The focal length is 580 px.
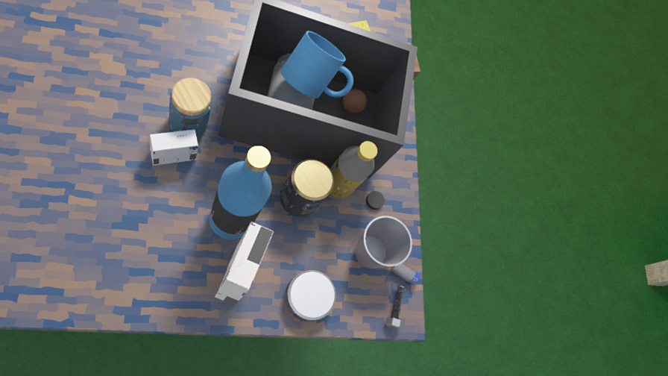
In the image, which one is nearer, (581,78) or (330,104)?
(330,104)

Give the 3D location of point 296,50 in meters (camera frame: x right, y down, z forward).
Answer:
(-0.063, -0.232, 0.977)

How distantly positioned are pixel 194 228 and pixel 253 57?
362mm

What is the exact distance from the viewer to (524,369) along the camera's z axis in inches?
81.72

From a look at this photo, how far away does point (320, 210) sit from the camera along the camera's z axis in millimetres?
1077

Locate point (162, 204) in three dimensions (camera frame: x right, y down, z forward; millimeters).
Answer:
(-295, 29, 998)

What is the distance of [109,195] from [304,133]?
34.6 centimetres

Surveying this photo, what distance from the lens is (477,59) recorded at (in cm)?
247.1

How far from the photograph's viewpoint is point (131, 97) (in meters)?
1.043

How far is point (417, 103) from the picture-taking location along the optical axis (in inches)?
91.00

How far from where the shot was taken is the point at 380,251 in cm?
108.1

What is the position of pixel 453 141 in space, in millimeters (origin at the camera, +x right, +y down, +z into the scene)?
(475, -185, 2302)

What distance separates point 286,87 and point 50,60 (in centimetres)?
41.8

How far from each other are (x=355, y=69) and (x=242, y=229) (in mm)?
392

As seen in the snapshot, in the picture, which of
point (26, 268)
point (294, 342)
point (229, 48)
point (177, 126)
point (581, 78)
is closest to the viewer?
point (26, 268)

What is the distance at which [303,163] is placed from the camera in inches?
38.45

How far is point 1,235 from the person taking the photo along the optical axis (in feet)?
2.989

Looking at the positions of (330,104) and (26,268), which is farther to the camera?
(330,104)

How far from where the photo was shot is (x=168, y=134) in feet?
3.179

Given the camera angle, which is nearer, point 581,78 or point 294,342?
point 294,342

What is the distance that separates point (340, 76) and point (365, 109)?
8.3 centimetres

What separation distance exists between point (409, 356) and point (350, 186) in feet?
3.712

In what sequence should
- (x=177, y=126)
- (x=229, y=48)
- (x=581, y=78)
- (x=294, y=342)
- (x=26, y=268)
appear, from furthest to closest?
(x=581, y=78) → (x=294, y=342) → (x=229, y=48) → (x=177, y=126) → (x=26, y=268)
